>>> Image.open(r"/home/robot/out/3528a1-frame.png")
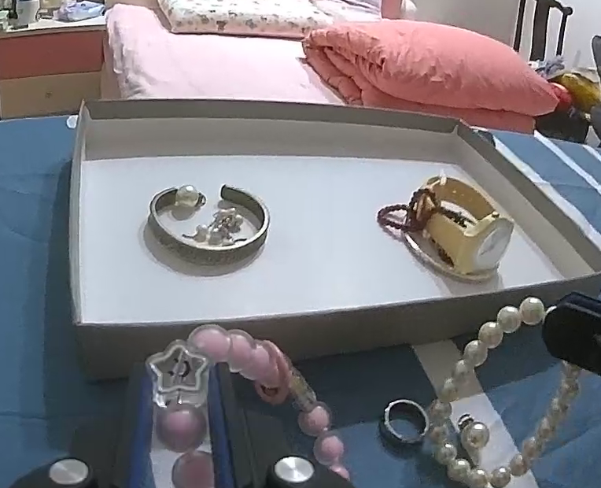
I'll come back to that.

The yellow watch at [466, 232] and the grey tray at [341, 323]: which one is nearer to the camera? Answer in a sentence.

In this photo, of the yellow watch at [466, 232] and the grey tray at [341, 323], the one closer to the camera is the grey tray.

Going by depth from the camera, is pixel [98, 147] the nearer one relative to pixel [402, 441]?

Nope

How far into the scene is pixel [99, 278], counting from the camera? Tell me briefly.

Measured from the camera, pixel [99, 278] is 22cm away.

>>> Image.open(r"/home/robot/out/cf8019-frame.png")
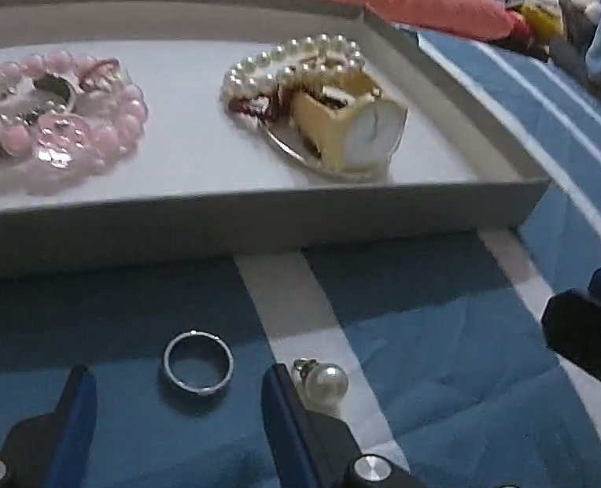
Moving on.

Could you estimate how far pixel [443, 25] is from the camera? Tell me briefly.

Along the camera's viewing axis, pixel [443, 25] is 123cm out.

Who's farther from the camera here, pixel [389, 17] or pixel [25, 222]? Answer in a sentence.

Given pixel [389, 17] and pixel [25, 222], the farther one from the lens is pixel [389, 17].

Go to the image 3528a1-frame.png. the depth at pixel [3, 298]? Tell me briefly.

In camera coordinates, pixel [3, 298] has a depth of 19cm.

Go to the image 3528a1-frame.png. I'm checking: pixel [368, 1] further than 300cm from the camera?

Nope

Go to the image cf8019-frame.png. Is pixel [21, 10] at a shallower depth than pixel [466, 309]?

Nope

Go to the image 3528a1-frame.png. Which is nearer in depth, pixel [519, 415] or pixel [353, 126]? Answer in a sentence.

Of pixel [519, 415] and pixel [353, 126], the lower depth value goes to pixel [519, 415].

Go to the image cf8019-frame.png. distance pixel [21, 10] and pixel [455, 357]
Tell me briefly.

A string stretched from pixel [21, 10] to pixel [455, 357] would measure 30cm.

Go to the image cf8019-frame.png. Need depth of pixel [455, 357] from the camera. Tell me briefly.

Pixel [455, 357] lies at roughly 18cm from the camera.

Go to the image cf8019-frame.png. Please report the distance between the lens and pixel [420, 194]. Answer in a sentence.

From where the picture was taken, pixel [420, 194] is about 19cm away.

